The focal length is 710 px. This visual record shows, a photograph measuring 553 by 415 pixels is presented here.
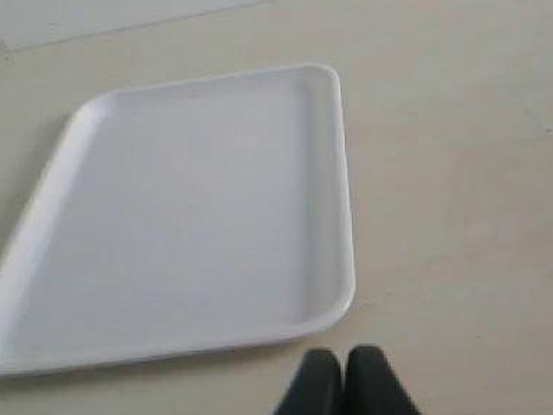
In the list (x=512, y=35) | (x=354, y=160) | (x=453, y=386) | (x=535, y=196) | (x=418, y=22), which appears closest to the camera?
(x=453, y=386)

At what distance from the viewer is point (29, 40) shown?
66.5 centimetres

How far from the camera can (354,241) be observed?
379 mm

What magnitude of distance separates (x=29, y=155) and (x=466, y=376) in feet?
1.129

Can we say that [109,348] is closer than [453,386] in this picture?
No

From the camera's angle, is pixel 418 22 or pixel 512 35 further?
pixel 418 22

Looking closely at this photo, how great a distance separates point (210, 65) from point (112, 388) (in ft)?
1.004

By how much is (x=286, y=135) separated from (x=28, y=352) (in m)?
0.204

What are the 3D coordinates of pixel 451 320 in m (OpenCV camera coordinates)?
(0.082, 0.053, 0.325)

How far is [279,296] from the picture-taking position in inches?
14.10

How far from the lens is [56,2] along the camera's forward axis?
64.3 cm

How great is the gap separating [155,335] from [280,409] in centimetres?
26.9

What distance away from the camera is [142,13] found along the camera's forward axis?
2.148ft

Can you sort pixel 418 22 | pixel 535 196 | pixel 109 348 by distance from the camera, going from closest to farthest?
pixel 109 348
pixel 535 196
pixel 418 22

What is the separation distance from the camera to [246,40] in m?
0.592

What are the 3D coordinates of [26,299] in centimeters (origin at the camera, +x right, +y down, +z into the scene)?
(-13.1, 4.9, 39.2)

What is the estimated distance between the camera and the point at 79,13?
651 mm

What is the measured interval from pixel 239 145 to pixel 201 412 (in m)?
0.204

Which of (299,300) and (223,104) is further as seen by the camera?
(223,104)

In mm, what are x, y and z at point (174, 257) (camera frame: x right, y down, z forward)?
(-55, 28, 396)

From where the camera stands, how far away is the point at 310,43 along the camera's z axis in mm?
570

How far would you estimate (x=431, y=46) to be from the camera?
1.744ft

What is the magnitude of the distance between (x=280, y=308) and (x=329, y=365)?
0.800 feet
